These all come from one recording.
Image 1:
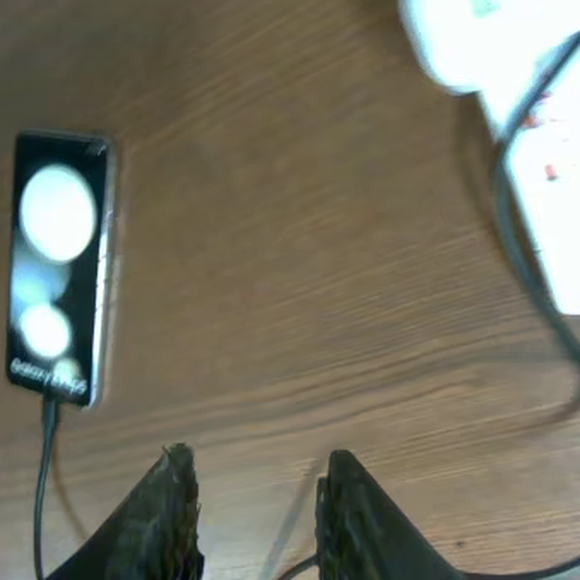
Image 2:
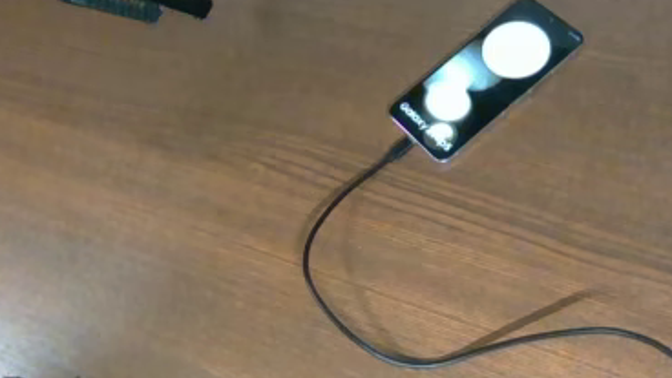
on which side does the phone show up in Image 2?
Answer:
right
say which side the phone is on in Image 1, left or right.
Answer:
left
